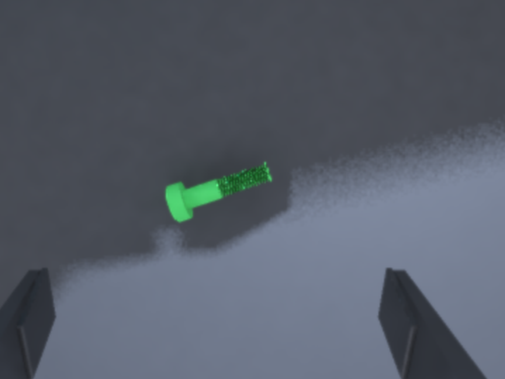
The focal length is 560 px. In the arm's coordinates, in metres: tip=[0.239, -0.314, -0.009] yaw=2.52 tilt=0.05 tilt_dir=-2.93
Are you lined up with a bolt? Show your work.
Bolt: at (211, 190)
Going straight down, the gripper lands at: (211, 199)
Error right in the picture ≈ 0.000 m
Error up in the picture ≈ 0.003 m
Picture right, in the arm's axes = (cos(yaw), sin(yaw)) = (cos(2.52), sin(2.52)) = (-0.813, 0.582)
Picture up, in the arm's axes = (-sin(yaw), cos(yaw)) = (-0.582, -0.813)
Move = error right × picture right + error up × picture up = 0.000 × (-0.813, 0.582) + 0.003 × (-0.582, -0.813) = (-0.002, -0.002) m
Target = tip + move = (0.239, -0.314) + (-0.002, -0.002) = (0.237, -0.316) m
Length of the move = √((-0.002)² + (-0.002)²) = 0.003 m
Lined up (within 0.02 m)? 0.003 < 0.02, so yes
